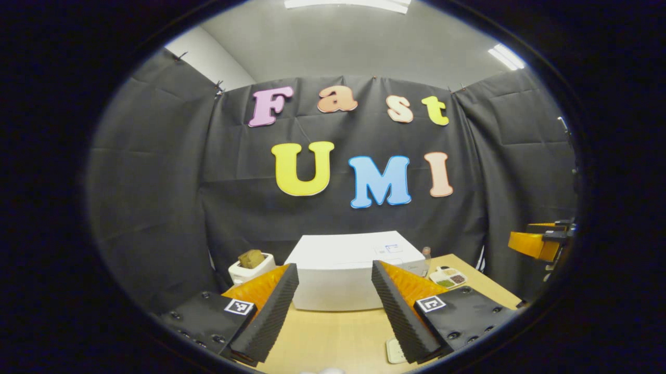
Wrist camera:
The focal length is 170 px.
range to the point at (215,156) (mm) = 836
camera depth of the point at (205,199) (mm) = 791
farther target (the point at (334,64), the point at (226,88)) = point at (334,64)
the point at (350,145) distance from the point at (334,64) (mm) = 1401
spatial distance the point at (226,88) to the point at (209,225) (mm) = 1343
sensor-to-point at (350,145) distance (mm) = 936
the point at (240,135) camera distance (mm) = 894
